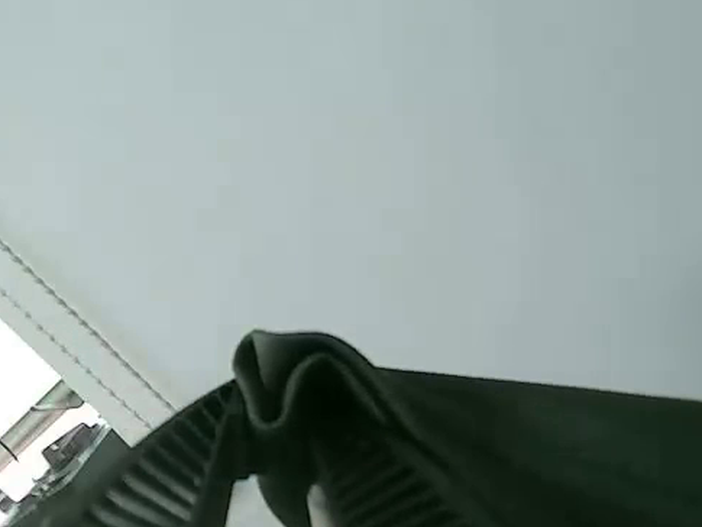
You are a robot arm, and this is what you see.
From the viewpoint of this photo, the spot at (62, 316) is 0.537 m away.
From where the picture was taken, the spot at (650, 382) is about 0.524 m away.
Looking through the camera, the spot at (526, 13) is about 0.445 m away.
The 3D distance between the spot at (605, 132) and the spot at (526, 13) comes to 0.098 m.
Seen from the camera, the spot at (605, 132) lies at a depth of 0.468 m.
